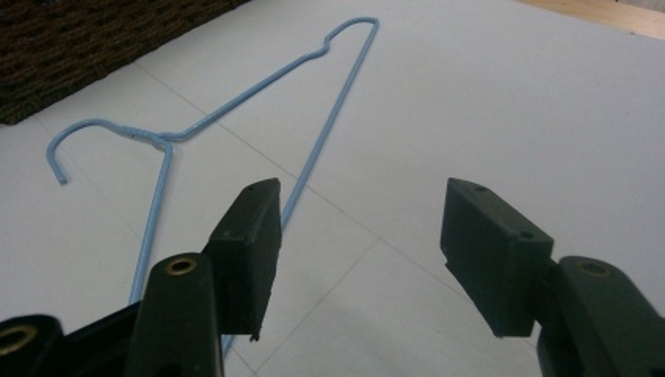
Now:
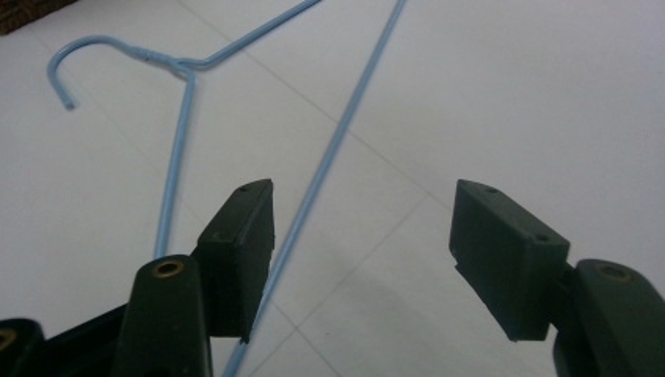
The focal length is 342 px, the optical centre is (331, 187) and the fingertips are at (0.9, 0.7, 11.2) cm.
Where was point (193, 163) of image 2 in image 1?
[168, 224]
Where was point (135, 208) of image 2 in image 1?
[114, 268]
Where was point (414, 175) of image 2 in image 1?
[366, 221]
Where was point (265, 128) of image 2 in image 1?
[233, 188]
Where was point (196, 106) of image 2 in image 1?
[173, 173]
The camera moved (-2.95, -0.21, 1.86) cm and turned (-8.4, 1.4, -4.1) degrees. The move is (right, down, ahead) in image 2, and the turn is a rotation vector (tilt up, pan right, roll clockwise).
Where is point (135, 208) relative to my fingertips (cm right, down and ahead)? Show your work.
Same point in image 1: (114, 268)
Lens distortion: small
Without the rotation = (114, 268) rotated by (8.4, -1.4, 4.1) degrees = (103, 202)
Disparity in x = 103 - 135 = -32 px
Pixels from centre = 103 - 331 = -228 px
Depth = (focal length · move right - pixels from centre · move ahead) / disparity = (342 · (-2.95) - (-228) · 1.86) / (-32) = (-1008.9 - (-424.08)) / (-32) = -584.82 / (-32) = 18.3 cm
Right of the camera = (x - centre x) · depth / focal length = (135 - 331) · 18.3 / 342 = -10.5 cm
Down from the camera = (y - centre y) · depth / focal length = (208 - 187) · 18.3 / 342 = 1.1 cm
From the fingertips = (right, down, depth) - fingertips = (-10.5, 1.1, 18.3) - (0.9, 0.7, 11.2) = (-11.4, 0.4, 7.1) cm
Is that point where the fingertips would close? no
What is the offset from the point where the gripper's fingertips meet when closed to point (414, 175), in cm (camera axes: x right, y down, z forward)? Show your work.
Same point in image 1: (366, 221)
Lens distortion: small
Without the rotation = (366, 221) rotated by (8.4, -1.4, 4.1) degrees = (357, 173)
Disparity in x = 357 - 414 = -57 px
Pixels from centre = 357 - 331 = 26 px
Depth = (focal length · move right - pixels from centre · move ahead) / disparity = (342 · (-2.95) - 26 · 1.86) / (-57) = (-1008.9 - 48.36) / (-57) = -1057.26 / (-57) = 18.5 cm
Right of the camera = (x - centre x) · depth / focal length = (414 - 331) · 18.5 / 342 = 4.5 cm
Down from the camera = (y - centre y) · depth / focal length = (175 - 187) · 18.5 / 342 = -0.6 cm
From the fingertips = (right, down, depth) - fingertips = (4.5, -0.6, 18.5) - (0.9, 0.7, 11.2) = (3.6, -1.3, 7.3) cm
Is that point where the fingertips would close? no
